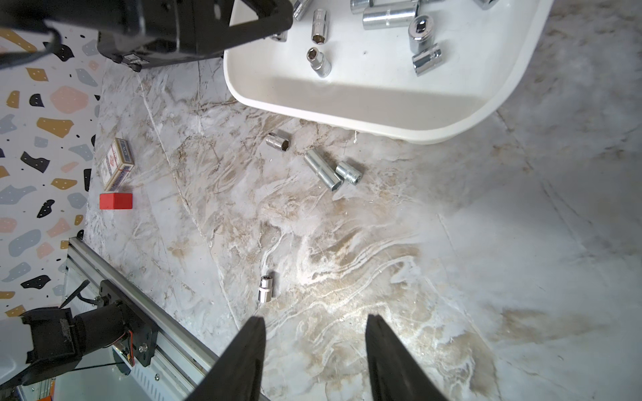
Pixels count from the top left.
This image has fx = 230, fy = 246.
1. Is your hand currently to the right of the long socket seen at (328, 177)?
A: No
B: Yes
A
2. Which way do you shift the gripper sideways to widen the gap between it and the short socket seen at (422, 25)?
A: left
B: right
A
